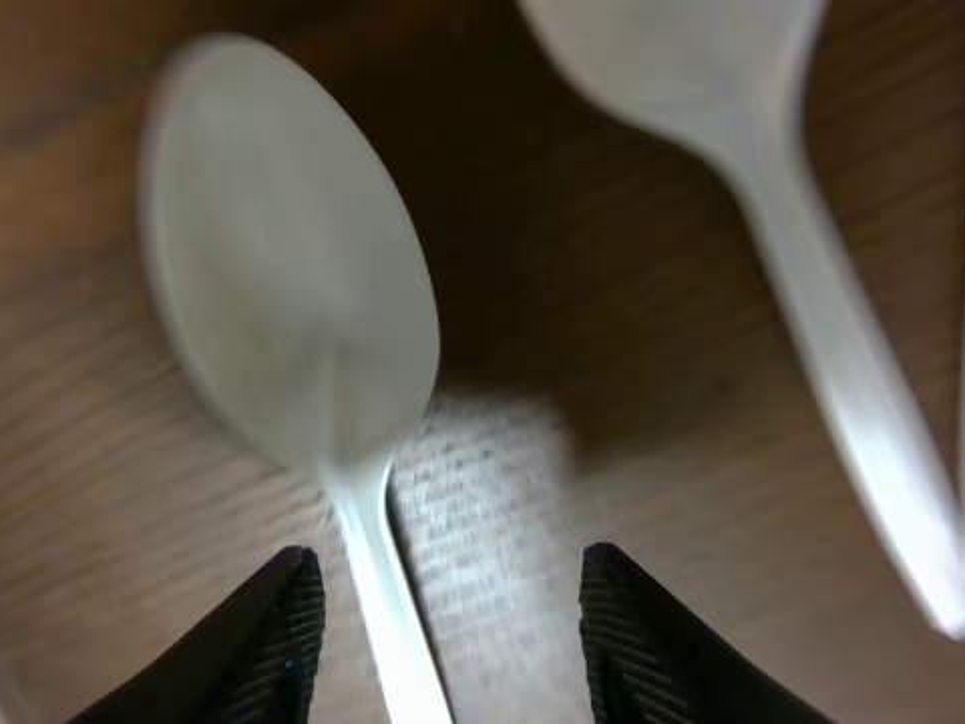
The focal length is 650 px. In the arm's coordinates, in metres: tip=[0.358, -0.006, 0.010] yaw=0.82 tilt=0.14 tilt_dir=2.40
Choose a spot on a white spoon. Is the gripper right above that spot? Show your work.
White spoon: pixel (288, 272)
Where the gripper would land: (440, 521)
Gap right in the picture: about -0.023 m
Gap up in the picture: about 0.044 m
Picture right, in the arm's axes = (cos(yaw), sin(yaw)) = (cos(0.82), sin(0.82)) = (0.682, 0.731)
Picture up, in the arm's axes = (-sin(yaw), cos(yaw)) = (-0.731, 0.682)
Move = gap right * picture right + gap up * picture up = -0.023 * (0.682, 0.731) + 0.044 * (-0.731, 0.682) = (-0.048, 0.013) m
Target = tip + move = (0.358, -0.006) + (-0.048, 0.013) = (0.310, 0.007) m
Length of the move = sqrt((-0.048)^2 + 0.013^2) = 0.050 m
Lined up (within 0.02 m)? 0.050 >= 0.02, so no
